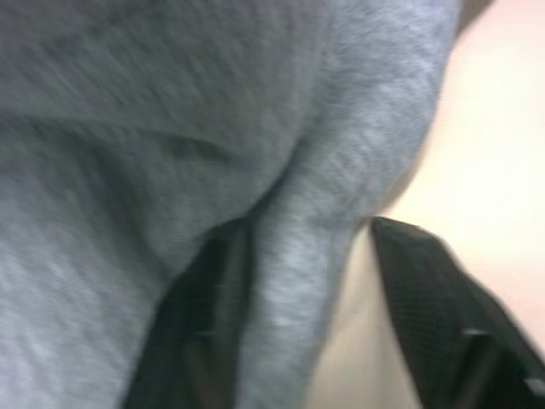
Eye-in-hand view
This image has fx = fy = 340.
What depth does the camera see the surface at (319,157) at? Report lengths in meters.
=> 0.086 meters
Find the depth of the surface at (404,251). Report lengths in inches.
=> 3.1 inches
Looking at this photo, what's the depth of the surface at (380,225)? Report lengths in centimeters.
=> 9.4 centimeters
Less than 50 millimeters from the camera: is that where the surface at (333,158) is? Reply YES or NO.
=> NO
